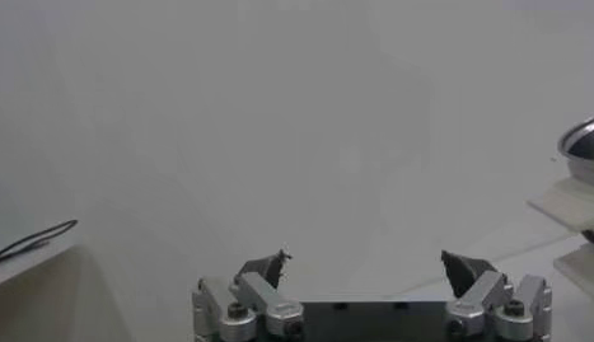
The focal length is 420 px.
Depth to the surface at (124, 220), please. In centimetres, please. Its depth is about 72.7 centimetres.
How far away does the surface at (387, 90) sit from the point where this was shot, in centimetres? That's 63.5 centimetres.
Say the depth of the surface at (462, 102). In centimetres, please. 62.5 centimetres.
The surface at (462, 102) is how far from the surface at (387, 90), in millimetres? 119 millimetres or so.
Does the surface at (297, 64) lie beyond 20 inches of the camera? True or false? true
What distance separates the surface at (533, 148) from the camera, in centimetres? The camera is 62.6 centimetres from the surface at (533, 148).
